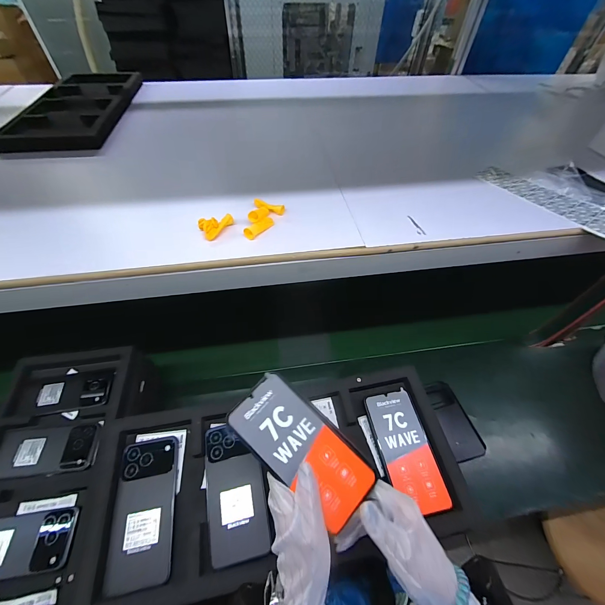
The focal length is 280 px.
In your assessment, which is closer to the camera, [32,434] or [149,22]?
[32,434]

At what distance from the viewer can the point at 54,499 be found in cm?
46.6

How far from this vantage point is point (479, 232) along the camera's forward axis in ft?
2.143

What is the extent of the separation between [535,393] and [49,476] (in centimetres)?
114.1

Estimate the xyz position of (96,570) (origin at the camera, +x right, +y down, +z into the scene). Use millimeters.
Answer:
(-240, 312, 331)

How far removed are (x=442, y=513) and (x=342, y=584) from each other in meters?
0.208

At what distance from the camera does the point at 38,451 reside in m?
0.497

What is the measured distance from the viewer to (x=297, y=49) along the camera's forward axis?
1.786 metres

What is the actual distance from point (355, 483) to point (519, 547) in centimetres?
133.0

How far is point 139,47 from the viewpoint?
1.675 m

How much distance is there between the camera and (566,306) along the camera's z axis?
0.746m

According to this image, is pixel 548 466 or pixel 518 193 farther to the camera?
pixel 548 466

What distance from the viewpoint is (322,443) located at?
1.026 ft

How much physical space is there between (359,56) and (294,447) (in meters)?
2.190

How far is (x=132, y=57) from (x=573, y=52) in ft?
8.075

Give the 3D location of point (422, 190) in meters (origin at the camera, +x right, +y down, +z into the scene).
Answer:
(0.308, -0.288, 0.733)

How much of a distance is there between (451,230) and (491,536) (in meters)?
1.255

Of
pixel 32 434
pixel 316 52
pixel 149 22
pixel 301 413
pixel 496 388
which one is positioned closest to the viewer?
pixel 301 413

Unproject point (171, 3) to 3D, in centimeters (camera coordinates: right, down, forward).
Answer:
(-71.9, -164.5, 157.0)

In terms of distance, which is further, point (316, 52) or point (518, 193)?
point (316, 52)

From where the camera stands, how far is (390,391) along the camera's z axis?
466 millimetres

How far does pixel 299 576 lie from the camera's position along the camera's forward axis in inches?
10.34

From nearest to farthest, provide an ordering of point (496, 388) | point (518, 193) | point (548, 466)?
point (518, 193)
point (548, 466)
point (496, 388)
